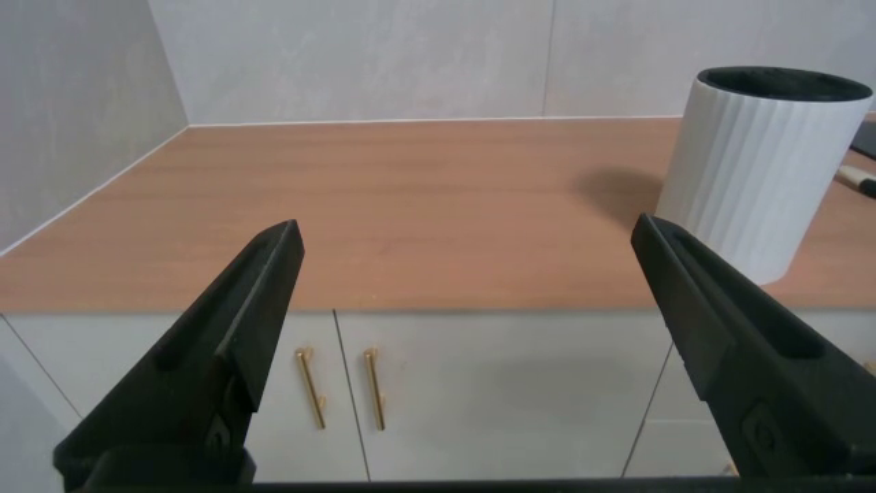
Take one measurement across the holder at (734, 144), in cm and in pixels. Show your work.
Actual size ≈ 14.8 cm
Opposite edges: (683, 119), (826, 191)
Size in the image = √((826 − 683)² + (191 − 119)²) = 160 px
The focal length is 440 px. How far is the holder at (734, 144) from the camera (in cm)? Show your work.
Distance from the camera = focal length × actual size ÷ size in the image = 440 × 14.8 ÷ 160 = 40.7 cm
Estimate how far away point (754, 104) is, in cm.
38.5
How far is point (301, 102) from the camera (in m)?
0.927
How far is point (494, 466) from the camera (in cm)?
70.3
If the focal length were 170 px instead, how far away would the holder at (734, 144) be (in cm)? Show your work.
Distance from the camera = focal length × actual size ÷ size in the image = 170 × 14.8 ÷ 160 = 15.7 cm
